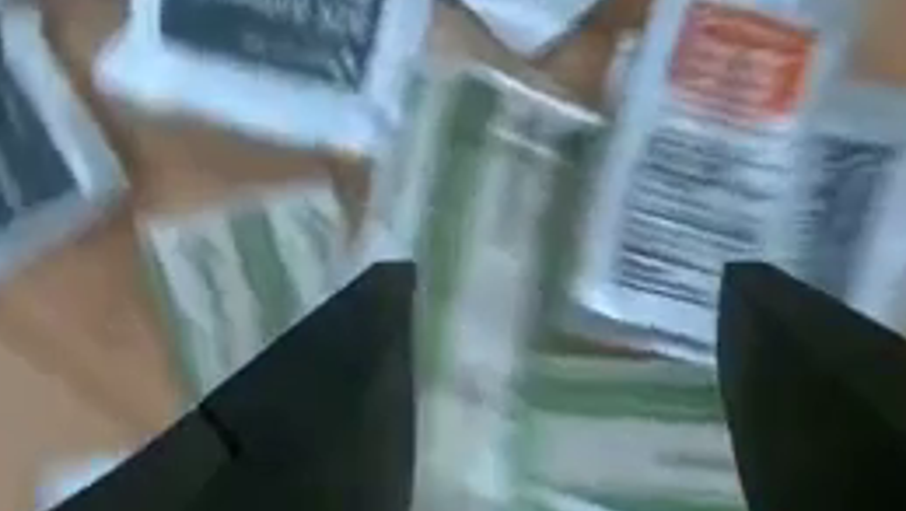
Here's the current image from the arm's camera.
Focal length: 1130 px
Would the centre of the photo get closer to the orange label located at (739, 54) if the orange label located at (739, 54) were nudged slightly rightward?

no

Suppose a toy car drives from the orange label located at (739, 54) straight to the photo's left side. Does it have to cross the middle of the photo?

yes

